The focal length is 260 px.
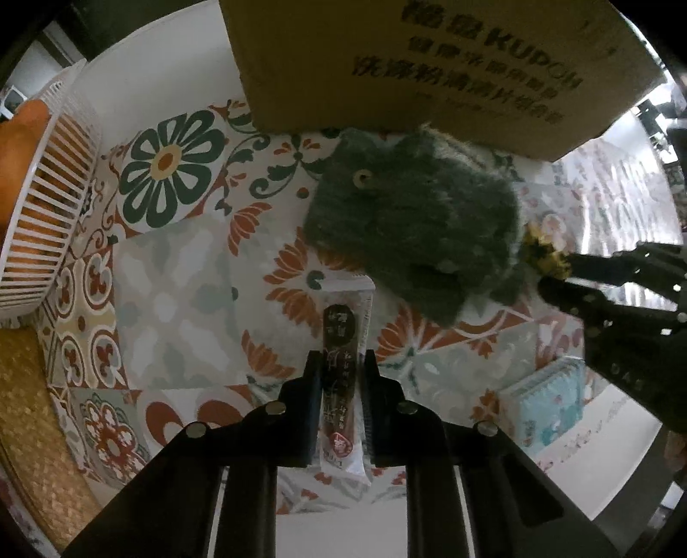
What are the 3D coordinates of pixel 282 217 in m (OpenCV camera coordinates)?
(-0.032, -0.041, 0.140)

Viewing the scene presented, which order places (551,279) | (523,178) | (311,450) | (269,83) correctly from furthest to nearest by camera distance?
(523,178), (551,279), (269,83), (311,450)

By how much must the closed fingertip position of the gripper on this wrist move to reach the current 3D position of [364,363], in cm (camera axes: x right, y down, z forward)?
(1.0, -0.4, -2.0)

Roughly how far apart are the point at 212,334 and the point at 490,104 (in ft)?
0.672

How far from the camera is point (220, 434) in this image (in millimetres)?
68

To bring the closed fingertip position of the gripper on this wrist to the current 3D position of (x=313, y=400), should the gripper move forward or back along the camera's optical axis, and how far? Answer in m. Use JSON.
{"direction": "back", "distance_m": 0.044}

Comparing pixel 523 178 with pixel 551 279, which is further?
pixel 523 178

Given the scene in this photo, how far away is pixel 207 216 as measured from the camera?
13.8 cm

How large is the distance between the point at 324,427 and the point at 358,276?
0.072 m

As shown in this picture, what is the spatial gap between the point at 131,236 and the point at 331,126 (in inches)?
5.86

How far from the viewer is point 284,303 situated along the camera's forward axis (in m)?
0.138

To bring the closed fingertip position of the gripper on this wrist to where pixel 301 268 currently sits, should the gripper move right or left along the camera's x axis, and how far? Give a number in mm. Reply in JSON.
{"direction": "left", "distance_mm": 21}

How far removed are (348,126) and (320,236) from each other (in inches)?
3.00

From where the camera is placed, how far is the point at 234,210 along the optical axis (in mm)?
139

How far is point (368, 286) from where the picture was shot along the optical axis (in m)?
0.111

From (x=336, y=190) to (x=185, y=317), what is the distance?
10.9 centimetres

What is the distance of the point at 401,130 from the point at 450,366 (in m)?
0.148

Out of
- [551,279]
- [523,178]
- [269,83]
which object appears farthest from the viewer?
[523,178]

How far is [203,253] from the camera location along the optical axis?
0.447ft

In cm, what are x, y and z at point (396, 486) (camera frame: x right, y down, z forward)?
(3.6, 12.7, 13.5)

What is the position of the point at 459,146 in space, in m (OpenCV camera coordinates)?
(0.060, -0.073, 0.109)

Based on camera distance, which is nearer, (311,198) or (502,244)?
(502,244)

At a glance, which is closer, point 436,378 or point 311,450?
point 311,450

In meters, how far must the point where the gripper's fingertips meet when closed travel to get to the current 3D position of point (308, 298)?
0.036

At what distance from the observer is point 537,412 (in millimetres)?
115

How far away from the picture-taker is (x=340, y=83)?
0.325 feet

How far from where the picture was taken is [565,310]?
0.115 m
